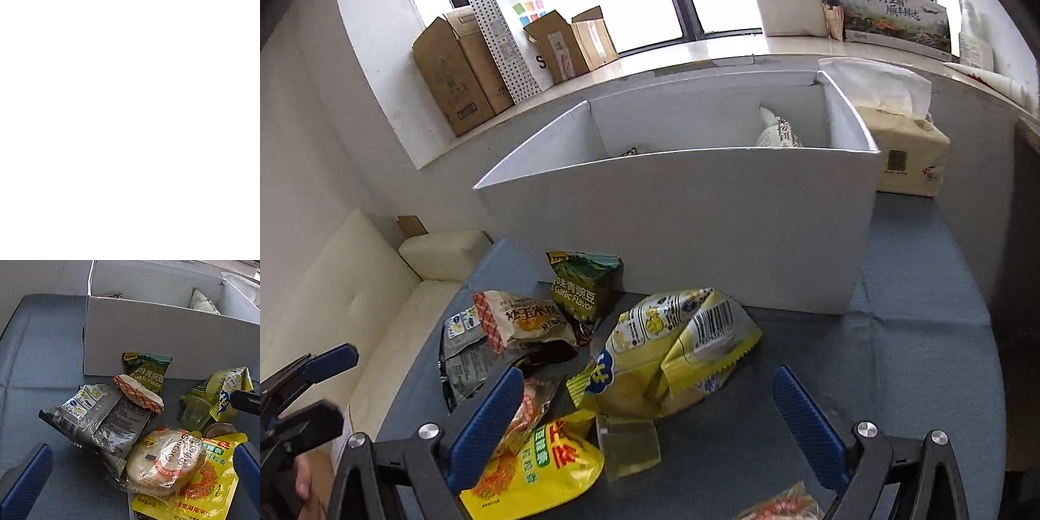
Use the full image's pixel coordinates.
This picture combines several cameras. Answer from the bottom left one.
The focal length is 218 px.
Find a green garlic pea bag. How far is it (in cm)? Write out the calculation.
Position in the image: (147, 372)
Opposite edges: (121, 361), (164, 376)
Span in pixels = √((164 - 121)² + (376 - 361)²) = 46 px
Actual span ≈ 6.0 cm
Depth = focal length · actual span / span in pixels = 218 · 6.0 / 46 = 28.4 cm
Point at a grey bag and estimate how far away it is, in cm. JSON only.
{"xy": [103, 423], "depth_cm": 21.2}
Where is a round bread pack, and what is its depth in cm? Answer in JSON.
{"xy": [167, 462], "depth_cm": 19.0}
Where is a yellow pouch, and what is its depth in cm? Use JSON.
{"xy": [195, 501], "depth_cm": 17.0}
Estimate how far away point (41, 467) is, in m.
0.094
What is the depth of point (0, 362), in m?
0.278
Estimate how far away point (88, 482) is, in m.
0.199
